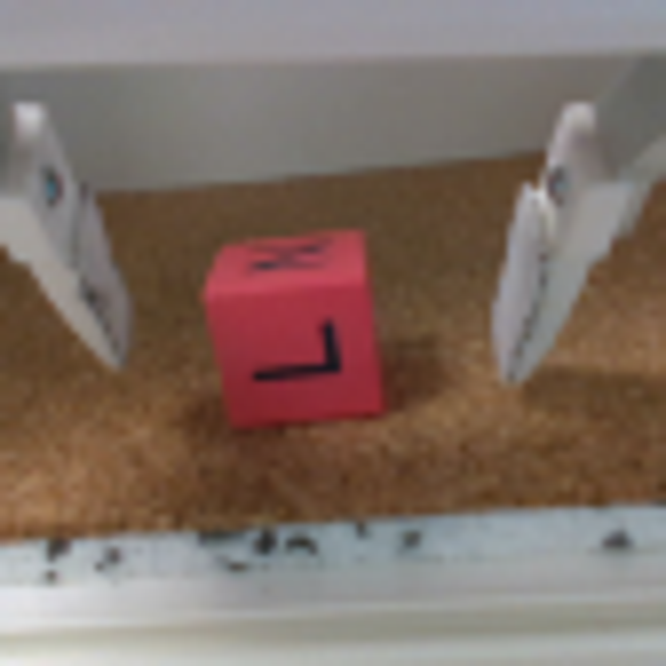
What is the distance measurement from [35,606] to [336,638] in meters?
0.058

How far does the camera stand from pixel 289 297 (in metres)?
0.173

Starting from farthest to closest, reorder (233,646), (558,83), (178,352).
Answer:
(558,83)
(178,352)
(233,646)

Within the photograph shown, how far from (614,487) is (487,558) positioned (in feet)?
0.089

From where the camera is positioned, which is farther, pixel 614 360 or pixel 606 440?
pixel 614 360

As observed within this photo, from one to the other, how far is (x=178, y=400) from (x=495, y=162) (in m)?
0.252

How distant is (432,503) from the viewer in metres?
0.156

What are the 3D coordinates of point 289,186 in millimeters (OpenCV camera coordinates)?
(-25, -73, 410)

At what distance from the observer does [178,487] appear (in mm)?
169

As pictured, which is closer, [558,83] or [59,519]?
[59,519]

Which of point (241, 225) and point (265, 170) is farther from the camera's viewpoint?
point (265, 170)

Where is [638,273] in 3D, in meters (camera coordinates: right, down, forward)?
(0.090, -0.018, 0.253)

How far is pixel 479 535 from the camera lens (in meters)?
0.157

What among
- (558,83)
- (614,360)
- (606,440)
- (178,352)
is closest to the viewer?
(606,440)

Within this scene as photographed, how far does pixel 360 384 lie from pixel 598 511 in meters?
0.055

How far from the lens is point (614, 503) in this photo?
0.502ft

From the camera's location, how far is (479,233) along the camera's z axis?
308mm

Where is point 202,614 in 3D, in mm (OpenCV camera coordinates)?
(-25, 51, 153)

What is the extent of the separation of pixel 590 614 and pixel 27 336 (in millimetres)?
183

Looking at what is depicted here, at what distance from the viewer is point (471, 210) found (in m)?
0.338

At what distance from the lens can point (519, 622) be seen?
0.146 m

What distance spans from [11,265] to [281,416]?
0.620 ft

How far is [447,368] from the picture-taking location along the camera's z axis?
0.678 ft
